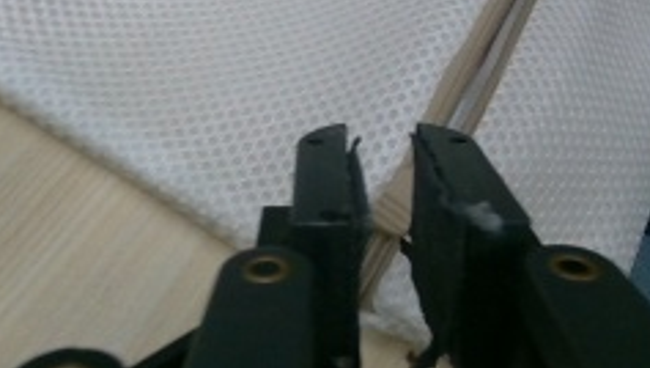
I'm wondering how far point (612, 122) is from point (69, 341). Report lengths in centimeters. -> 16.6 cm
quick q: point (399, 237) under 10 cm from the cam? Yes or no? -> No
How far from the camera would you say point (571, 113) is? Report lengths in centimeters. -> 18.1 cm
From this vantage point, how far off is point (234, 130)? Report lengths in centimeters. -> 17.2 cm
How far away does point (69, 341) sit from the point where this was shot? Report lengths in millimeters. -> 145 mm
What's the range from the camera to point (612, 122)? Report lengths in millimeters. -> 185 mm
